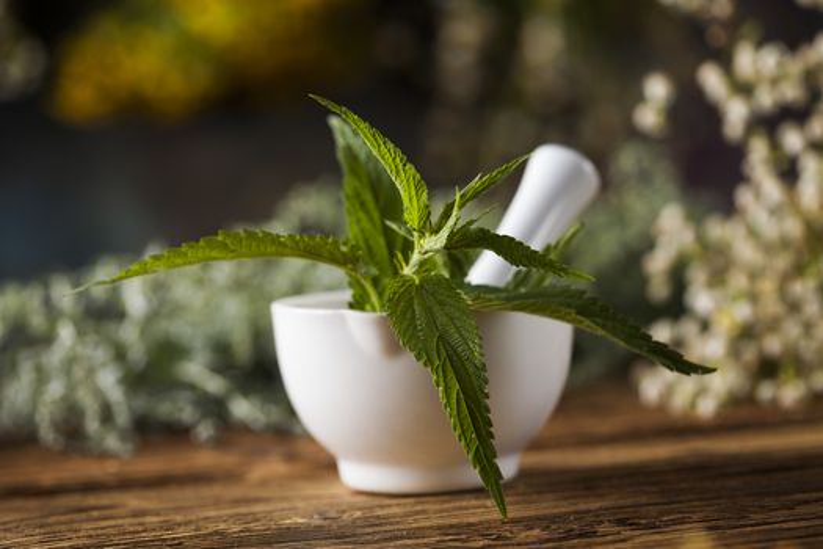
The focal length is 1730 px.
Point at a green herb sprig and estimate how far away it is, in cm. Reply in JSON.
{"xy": [428, 275], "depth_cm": 54.4}
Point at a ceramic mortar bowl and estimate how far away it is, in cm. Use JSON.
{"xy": [403, 392], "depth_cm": 56.0}
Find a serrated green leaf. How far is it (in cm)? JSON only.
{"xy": [242, 251], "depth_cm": 54.2}
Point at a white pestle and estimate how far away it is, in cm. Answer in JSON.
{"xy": [541, 206], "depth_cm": 61.6}
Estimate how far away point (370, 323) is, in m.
0.557
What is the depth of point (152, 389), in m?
0.771
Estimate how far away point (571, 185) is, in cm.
62.6
